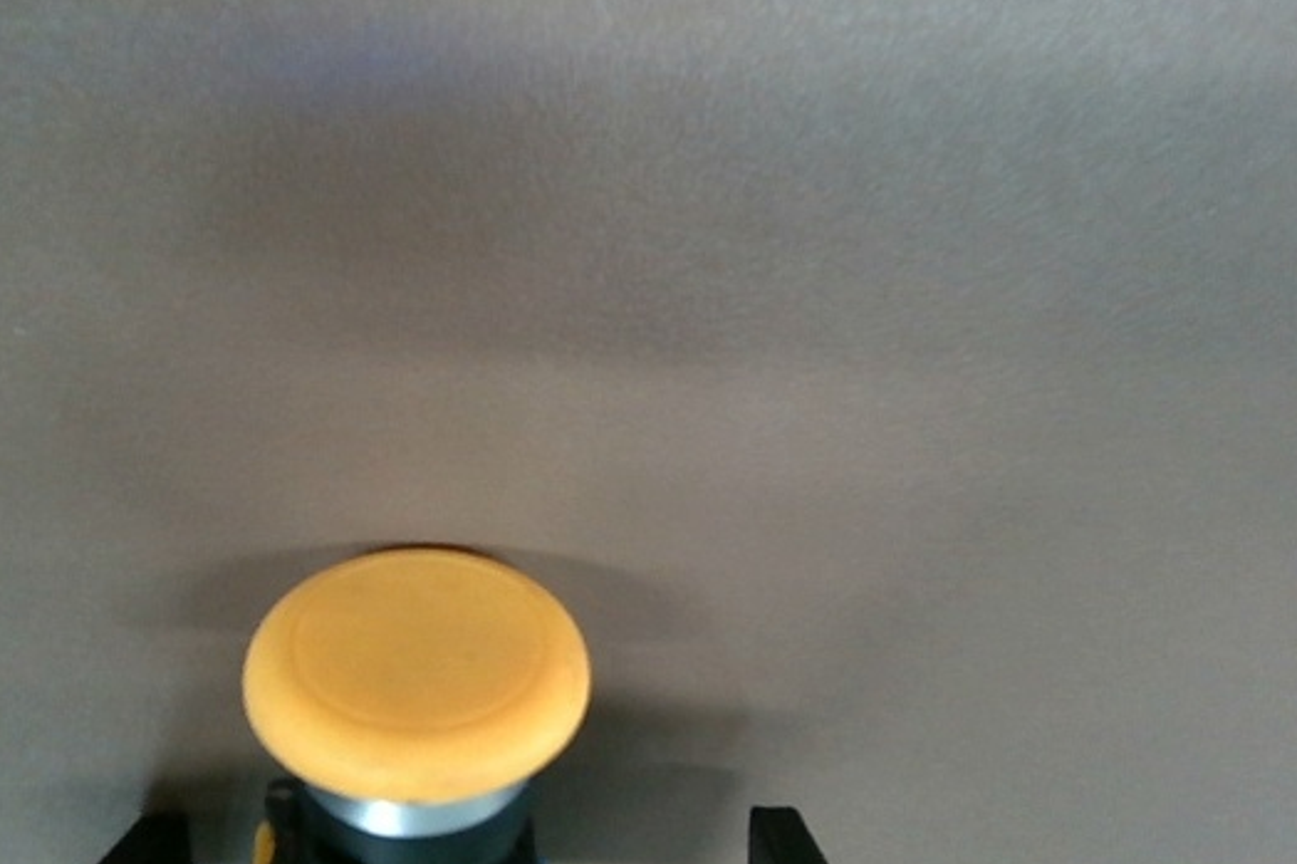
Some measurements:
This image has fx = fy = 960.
Please work out how wide the yellow-orange-capped button is.
=> 39 millimeters
How much distance separates the camera from the yellow-orange-capped button?
=> 107 millimeters
